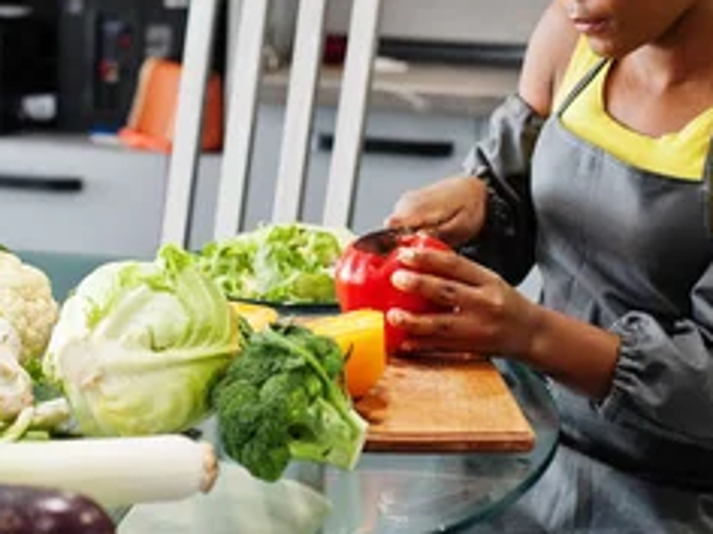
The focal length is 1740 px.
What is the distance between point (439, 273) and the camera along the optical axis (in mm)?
1362

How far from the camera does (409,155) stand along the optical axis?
9.21 feet

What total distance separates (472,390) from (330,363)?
0.21 m

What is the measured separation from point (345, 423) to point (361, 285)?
8.9 inches

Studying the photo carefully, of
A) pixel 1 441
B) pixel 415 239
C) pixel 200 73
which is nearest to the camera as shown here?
pixel 1 441

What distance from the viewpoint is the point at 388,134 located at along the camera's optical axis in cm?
281

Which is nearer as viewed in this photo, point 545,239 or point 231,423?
point 231,423

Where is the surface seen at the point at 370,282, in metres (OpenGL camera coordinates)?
(0.01, -0.01, -1.41)

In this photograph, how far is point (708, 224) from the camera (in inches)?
60.7

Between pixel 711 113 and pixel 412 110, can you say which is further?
pixel 412 110

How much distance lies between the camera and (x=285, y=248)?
1665 millimetres

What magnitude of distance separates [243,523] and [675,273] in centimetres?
59

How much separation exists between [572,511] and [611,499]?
4 centimetres

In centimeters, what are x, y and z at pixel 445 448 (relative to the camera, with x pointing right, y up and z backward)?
(6, -13, -129)

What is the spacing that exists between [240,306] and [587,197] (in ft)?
1.10

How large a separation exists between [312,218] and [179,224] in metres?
0.53

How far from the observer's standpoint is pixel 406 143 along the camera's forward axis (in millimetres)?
2804

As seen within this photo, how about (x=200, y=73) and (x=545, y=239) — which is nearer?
(x=545, y=239)

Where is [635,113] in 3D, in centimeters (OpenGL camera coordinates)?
(26, 14, -163)

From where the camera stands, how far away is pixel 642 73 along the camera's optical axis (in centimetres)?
165

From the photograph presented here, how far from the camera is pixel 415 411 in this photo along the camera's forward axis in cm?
133

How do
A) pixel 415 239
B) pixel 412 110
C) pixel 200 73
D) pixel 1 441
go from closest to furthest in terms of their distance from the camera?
pixel 1 441
pixel 415 239
pixel 200 73
pixel 412 110

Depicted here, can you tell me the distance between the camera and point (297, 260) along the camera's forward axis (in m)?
1.66
